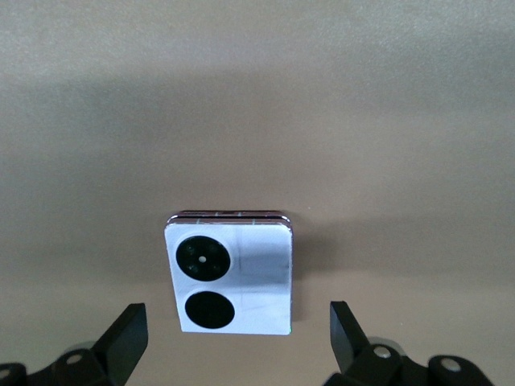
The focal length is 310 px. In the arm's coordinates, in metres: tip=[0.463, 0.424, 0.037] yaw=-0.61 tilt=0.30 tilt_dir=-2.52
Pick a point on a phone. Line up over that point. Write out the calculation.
Phone: pixel (231, 256)
Spot straight below the gripper: (244, 283)
Gap right in the image ≈ -0.007 m
Gap up in the image ≈ 0.018 m
Image right, in the arm's axes = (cos(yaw), sin(yaw)) = (cos(-0.61), sin(-0.61)) = (0.820, -0.573)
Image up, in the arm's axes = (-sin(yaw), cos(yaw)) = (0.573, 0.820)
Move = gap right × image right + gap up × image up = -0.007 × (0.820, -0.573) + 0.018 × (0.573, 0.820) = (0.005, 0.019) m
New position = tip + move = (0.463, 0.424) + (0.005, 0.019) = (0.468, 0.443) m
Distance to move = √(0.005² + 0.019²) = 0.01965 m
Lined up to begin with (within 0.02 m)? 0.01965 < 0.02, so yes
